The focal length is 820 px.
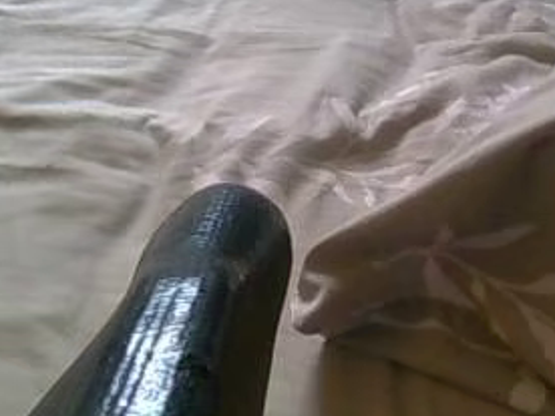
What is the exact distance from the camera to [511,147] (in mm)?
327

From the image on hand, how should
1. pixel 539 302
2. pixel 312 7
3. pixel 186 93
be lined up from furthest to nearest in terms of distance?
pixel 312 7, pixel 186 93, pixel 539 302

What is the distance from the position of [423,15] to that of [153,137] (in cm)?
21.6

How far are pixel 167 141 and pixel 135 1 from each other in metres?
0.160

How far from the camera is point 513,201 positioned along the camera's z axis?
341mm

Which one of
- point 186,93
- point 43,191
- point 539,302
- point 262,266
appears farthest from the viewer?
point 186,93

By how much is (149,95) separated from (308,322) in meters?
0.230

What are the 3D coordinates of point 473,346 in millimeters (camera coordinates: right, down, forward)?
(91, 65, 366)

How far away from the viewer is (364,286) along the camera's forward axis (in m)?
0.367

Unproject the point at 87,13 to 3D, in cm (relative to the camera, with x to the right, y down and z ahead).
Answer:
(-13.3, -13.9, 59.9)

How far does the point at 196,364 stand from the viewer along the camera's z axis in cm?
6.7

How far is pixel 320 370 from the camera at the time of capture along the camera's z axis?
1.239ft

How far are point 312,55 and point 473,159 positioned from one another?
0.770 feet

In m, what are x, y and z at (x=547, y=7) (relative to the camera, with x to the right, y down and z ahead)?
(0.197, -0.147, 0.566)

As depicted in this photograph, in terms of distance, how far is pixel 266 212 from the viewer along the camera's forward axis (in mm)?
95

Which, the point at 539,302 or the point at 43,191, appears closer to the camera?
the point at 539,302

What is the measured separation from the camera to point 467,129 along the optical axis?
47.2 centimetres

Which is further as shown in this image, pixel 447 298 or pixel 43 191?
pixel 43 191

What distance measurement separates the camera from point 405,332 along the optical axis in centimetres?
38.0

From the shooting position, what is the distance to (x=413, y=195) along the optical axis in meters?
0.347

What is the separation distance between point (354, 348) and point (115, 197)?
0.169 m

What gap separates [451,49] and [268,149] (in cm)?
15.5

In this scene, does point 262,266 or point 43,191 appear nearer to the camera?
point 262,266
